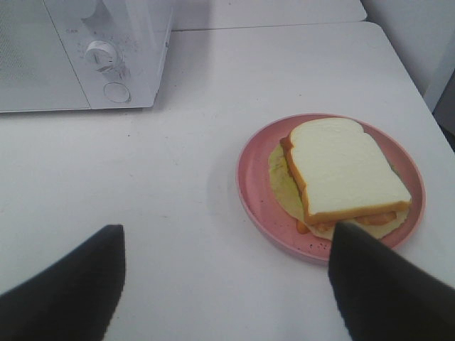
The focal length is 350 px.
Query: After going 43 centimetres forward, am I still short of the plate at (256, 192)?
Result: No.
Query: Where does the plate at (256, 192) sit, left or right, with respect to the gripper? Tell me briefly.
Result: It's right for the plate at (256, 192).
